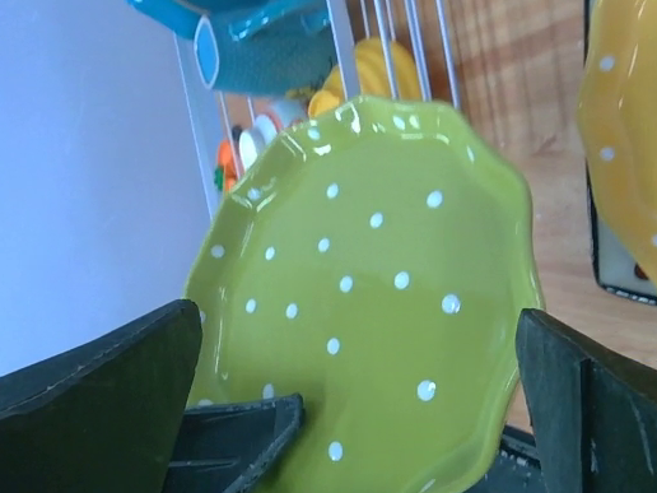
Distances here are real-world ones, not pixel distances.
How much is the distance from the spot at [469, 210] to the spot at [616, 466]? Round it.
6 inches
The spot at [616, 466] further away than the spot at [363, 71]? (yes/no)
no
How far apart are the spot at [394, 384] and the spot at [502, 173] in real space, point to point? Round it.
4 inches
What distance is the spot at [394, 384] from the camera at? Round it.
9 inches
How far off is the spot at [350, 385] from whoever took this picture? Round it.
9 inches
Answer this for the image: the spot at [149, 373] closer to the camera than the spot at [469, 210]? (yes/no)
yes
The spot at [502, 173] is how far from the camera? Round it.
8 inches
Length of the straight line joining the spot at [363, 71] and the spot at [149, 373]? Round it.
12 inches
